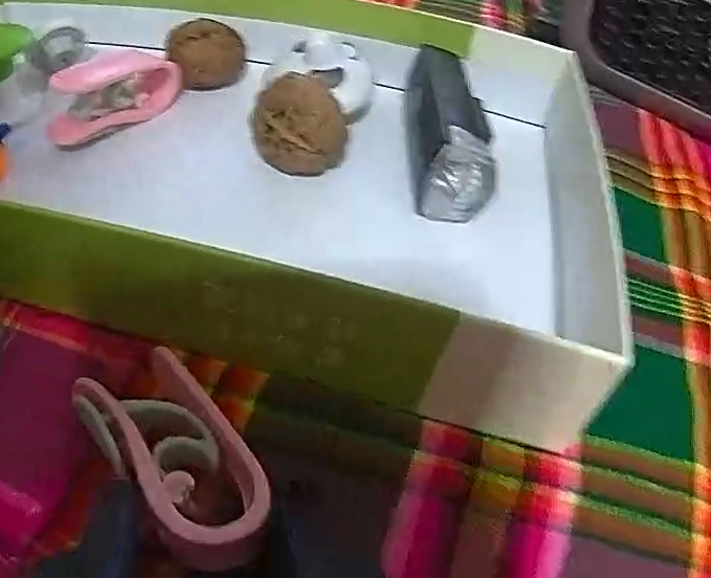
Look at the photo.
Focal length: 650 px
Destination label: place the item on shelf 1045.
Tell me the distance between pixel [153, 394] and the pink clip at pixel [179, 465].
=> 27 millimeters.
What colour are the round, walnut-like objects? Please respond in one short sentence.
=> The round, walnut-like objects are brown.
I'd like to know the distance between pixel [442, 109] and pixel [589, 454].
=> 104 millimeters.
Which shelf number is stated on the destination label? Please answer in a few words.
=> Shelf 1045
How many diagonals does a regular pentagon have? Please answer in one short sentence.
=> A regular pentagon has five diagonals.
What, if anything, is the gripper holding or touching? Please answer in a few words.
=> A pink clip
Is the gap between the camera and the pink clip at pixel [179, 465] smaller than 300 millimeters?
=> Yes.
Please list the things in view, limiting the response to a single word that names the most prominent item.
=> Box
